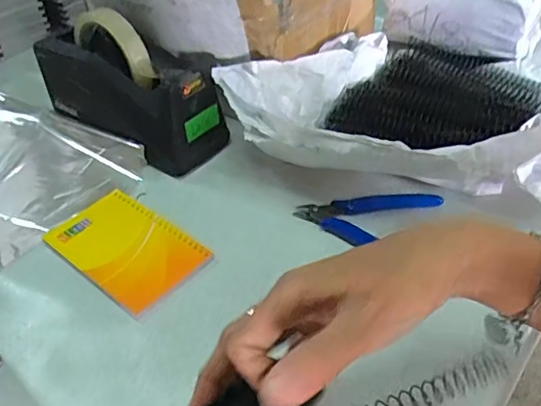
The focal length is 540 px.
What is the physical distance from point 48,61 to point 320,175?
1.030ft

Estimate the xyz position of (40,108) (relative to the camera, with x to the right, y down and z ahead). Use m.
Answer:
(-0.261, -0.108, 0.613)

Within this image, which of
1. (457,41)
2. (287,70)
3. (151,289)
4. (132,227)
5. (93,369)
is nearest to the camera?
(93,369)

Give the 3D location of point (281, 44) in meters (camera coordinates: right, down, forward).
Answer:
(0.010, -0.149, 0.508)

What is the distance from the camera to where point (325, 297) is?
26.7 centimetres

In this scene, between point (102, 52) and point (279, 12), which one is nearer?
point (279, 12)

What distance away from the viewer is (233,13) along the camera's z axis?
0.487m

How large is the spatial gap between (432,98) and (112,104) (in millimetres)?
328

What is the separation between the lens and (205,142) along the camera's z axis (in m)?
0.544

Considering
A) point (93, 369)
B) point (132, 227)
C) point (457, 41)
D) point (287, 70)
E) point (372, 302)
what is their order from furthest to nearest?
point (457, 41)
point (287, 70)
point (132, 227)
point (93, 369)
point (372, 302)

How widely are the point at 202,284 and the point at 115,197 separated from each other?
137mm

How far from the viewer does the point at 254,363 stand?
0.268 metres

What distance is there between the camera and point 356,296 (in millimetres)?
257

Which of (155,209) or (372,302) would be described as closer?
(372,302)

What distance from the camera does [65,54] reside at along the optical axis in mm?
548

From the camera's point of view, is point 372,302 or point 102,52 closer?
point 372,302

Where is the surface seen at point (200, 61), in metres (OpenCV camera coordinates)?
(-0.072, -0.146, 0.557)

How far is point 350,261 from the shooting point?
0.273 m

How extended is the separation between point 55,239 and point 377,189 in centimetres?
28.8

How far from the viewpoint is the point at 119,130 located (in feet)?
1.790

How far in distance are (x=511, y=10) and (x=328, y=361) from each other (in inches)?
20.40

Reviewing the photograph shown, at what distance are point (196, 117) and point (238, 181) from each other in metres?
0.073

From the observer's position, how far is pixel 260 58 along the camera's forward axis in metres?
0.513
